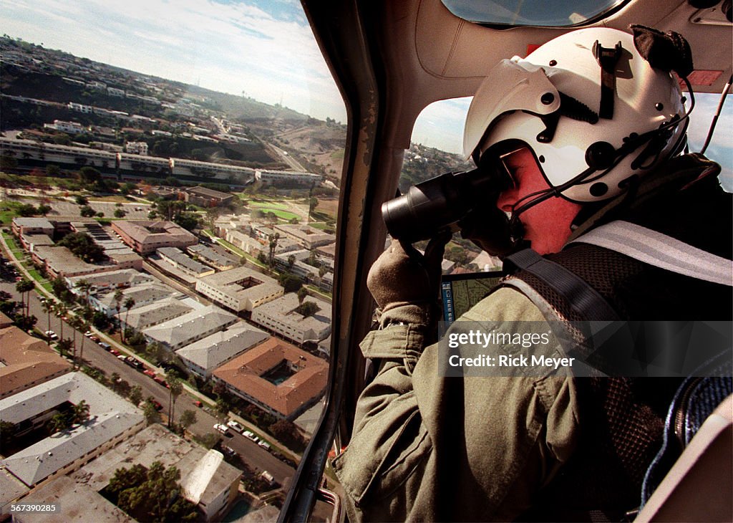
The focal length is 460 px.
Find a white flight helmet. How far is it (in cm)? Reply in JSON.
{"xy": [580, 112], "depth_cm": 57.6}
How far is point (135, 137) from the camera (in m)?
0.689
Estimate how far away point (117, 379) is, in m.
0.698
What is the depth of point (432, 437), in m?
0.475
